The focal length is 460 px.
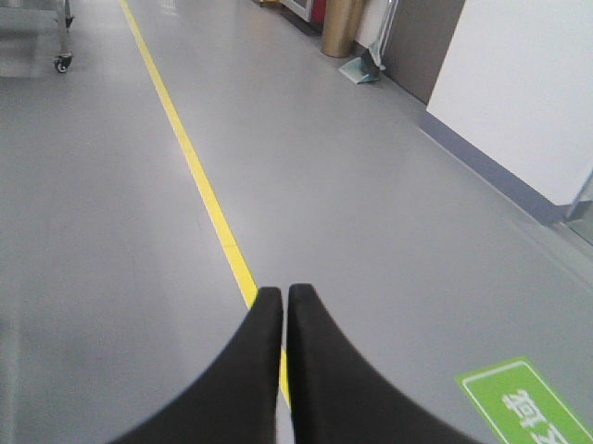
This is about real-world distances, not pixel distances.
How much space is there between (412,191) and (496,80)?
2.236 ft

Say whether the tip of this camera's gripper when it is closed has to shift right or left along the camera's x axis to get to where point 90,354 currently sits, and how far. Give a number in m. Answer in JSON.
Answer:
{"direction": "left", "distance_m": 0.505}

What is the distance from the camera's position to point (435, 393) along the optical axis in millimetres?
1266

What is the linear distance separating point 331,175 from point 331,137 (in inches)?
15.62

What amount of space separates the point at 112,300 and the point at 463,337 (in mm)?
1083

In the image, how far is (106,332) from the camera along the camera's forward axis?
1.253m

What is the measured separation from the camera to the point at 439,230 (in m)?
1.918

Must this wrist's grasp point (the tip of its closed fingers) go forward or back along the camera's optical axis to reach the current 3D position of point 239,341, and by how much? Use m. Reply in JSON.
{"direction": "back", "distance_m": 0.035}

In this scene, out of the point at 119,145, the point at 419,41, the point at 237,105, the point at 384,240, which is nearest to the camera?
the point at 384,240

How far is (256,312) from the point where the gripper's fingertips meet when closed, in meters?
0.023

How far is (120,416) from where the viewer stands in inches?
42.36

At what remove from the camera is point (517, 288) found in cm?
170.1

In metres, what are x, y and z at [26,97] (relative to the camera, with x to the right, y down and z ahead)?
(-1.270, -0.513, 2.263)

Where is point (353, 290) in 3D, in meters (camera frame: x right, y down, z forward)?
(0.228, 0.300, 1.538)

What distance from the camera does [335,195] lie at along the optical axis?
200.2cm

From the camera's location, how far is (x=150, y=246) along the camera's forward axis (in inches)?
61.06

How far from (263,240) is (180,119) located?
98.4 cm

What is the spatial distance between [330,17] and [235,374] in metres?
3.729

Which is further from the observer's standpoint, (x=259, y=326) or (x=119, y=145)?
(x=119, y=145)

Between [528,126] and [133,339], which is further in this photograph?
[528,126]

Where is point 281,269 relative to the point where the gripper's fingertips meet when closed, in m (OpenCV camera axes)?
(-0.015, 0.203, 1.445)

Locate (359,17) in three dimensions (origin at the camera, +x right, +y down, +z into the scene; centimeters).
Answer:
(56.1, -141.2, 350.4)

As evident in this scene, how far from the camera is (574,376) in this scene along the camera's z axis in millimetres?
1402

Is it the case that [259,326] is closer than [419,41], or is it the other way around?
[259,326]

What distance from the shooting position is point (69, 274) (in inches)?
55.04

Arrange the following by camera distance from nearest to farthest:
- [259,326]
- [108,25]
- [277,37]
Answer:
[259,326], [108,25], [277,37]

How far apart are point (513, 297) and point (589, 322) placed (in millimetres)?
263
